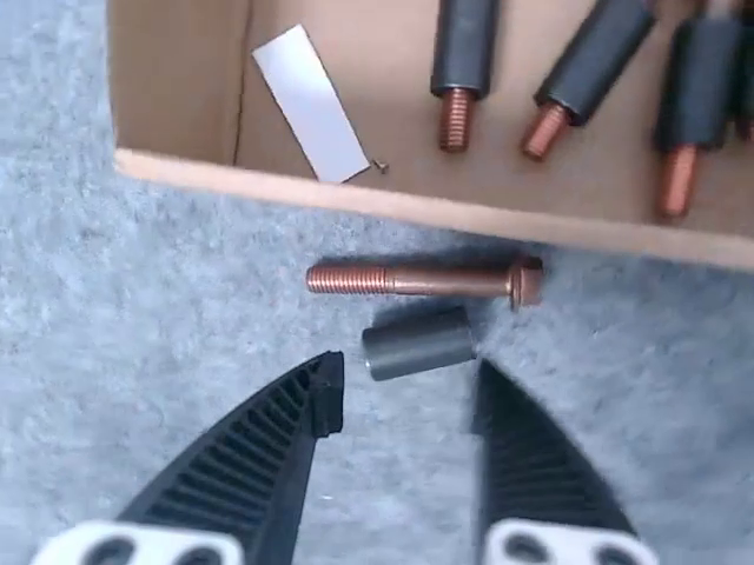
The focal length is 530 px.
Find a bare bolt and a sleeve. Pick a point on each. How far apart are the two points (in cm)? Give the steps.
Bare bolt: pixel (418, 281), depth ~ 16.8 cm
Sleeve: pixel (418, 341), depth ~ 16.4 cm
Gap across the image ~ 1.9 cm
Depth gap = 16.8 - 16.4 = 0.4 cm
Straight-line distance = sqrt(gap across the image**2 + depth gap**2) = sqrt(1.9**2 + 0.4**2) = 1.9 cm
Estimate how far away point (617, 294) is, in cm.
17.2
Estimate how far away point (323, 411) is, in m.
0.116
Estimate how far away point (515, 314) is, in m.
0.176
